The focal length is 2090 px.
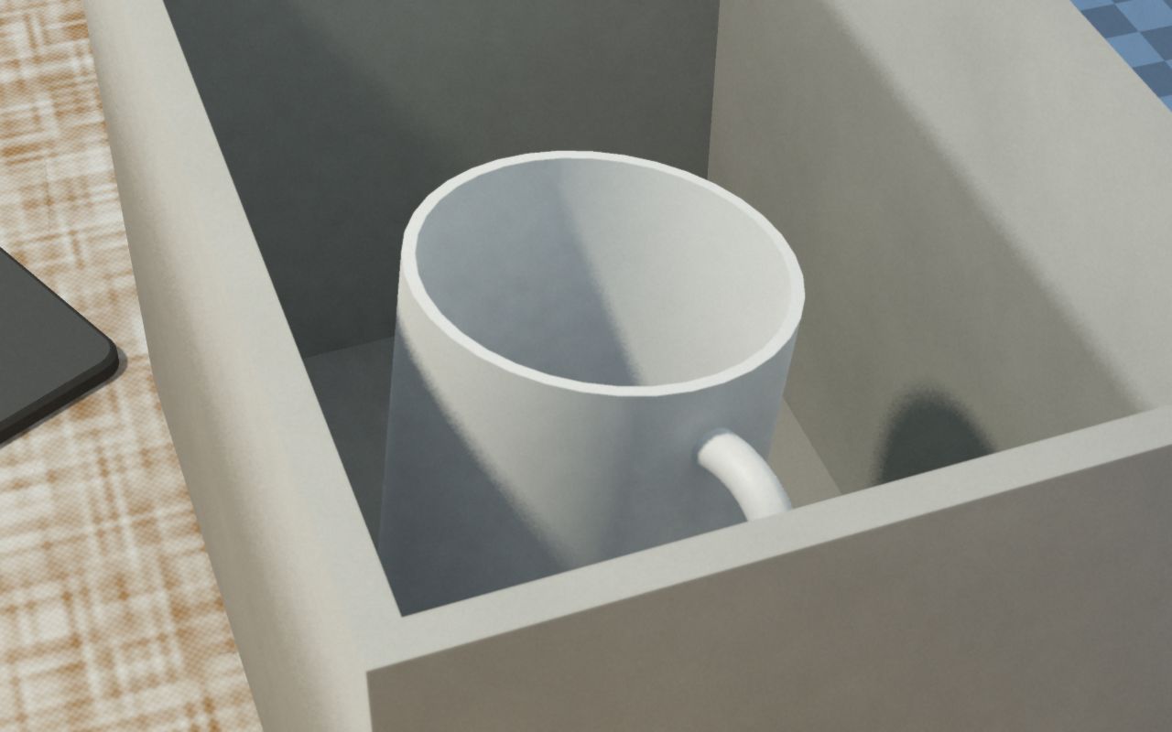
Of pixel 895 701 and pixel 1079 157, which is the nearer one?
pixel 895 701

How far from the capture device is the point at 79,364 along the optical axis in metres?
0.681

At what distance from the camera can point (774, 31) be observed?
24.20 inches

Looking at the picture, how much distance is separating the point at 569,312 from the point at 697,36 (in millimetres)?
159

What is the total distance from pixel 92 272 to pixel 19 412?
7.6 centimetres

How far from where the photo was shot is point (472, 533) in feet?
1.540

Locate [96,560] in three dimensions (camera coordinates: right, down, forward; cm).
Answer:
(-14.9, 5.9, 63.3)

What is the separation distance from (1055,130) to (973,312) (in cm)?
7.4

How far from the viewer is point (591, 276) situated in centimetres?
52.5

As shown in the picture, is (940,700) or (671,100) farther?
(671,100)

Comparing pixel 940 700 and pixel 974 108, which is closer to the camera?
pixel 940 700

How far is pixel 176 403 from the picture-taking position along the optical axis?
60.8 cm

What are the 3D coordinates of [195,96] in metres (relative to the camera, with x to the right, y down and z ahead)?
(-0.082, -0.057, 0.439)

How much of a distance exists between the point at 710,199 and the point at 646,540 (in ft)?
0.287

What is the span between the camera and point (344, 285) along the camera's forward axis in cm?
67.6

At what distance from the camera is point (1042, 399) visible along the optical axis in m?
0.508

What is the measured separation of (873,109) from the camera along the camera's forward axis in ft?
1.841
